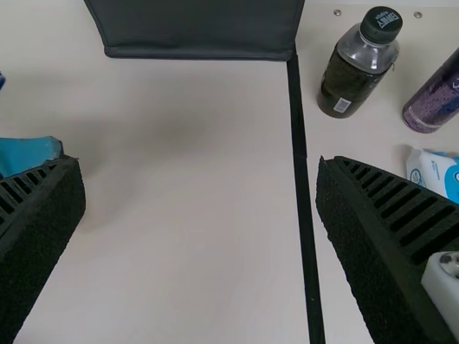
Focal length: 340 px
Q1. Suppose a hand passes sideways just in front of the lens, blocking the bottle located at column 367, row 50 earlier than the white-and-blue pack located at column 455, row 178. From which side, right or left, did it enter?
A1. left

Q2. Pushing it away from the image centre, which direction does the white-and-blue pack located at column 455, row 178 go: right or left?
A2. right

